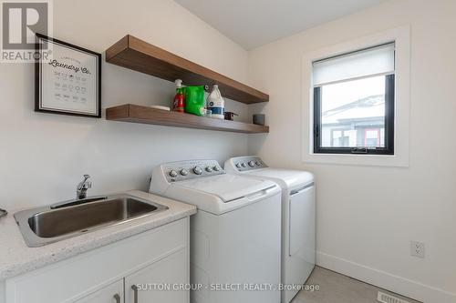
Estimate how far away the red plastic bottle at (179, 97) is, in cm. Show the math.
Edges: (180, 79), (178, 111)
Actual span ~ 24.7 cm
Span in pixels = sqrt((180 - 178)**2 + (111 - 79)**2) = 32 px
Focal length ~ 210 px
Distance = focal length * actual span / span in pixels = 210 * 24.7 / 32 = 162.1 cm
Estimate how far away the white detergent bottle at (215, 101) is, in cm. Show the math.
Edges: (215, 84), (215, 117)
Actual span ~ 28.5 cm
Span in pixels = 117 - 84 = 33 px
Distance = focal length * actual span / span in pixels = 210 * 28.5 / 33 = 181.4 cm
